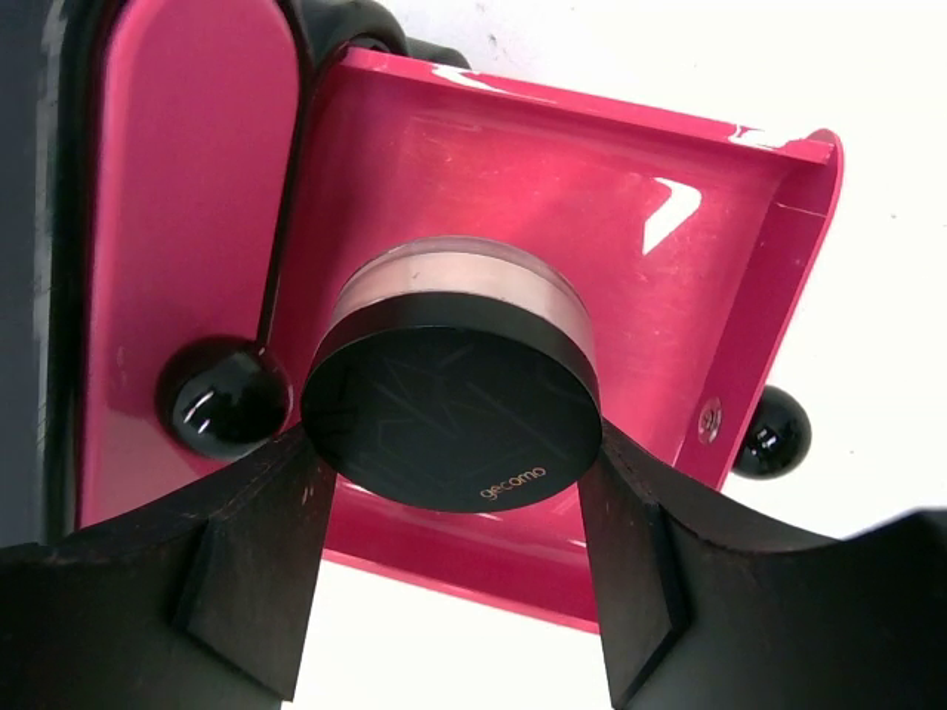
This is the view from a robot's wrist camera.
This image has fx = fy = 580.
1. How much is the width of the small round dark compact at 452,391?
A grasp on the small round dark compact at 452,391 requires a jaw opening of about 0.056 m.
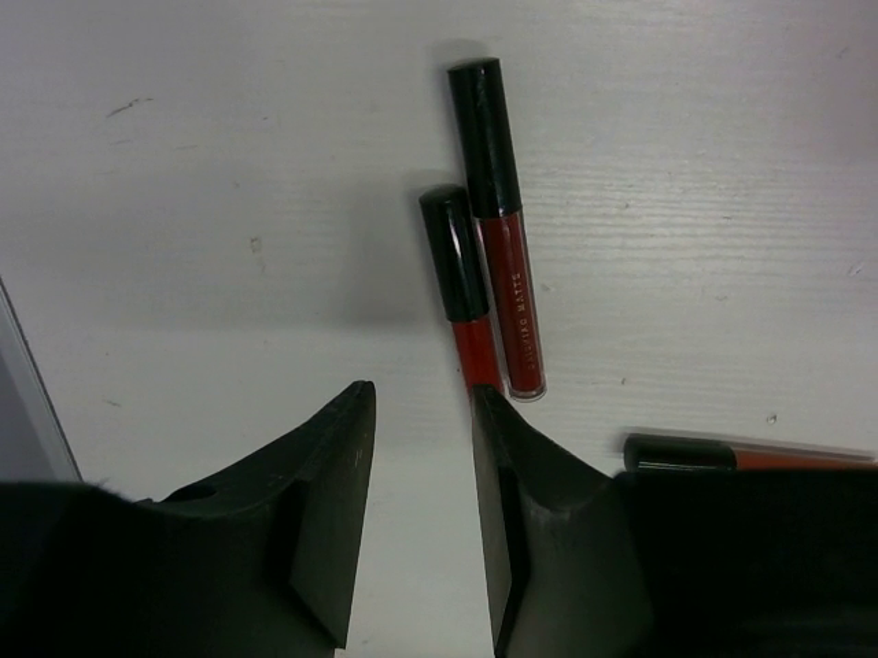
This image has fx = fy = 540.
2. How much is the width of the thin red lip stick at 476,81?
A grasp on the thin red lip stick at 476,81 requires a jaw opening of about 0.012 m.
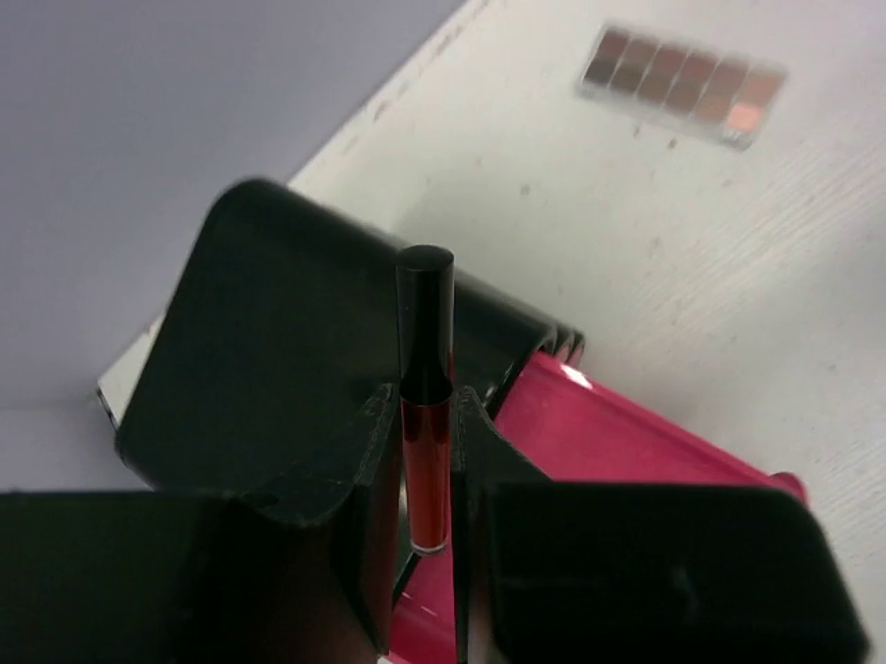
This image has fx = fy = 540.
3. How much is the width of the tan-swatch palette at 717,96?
A grasp on the tan-swatch palette at 717,96 requires a jaw opening of about 0.054 m.
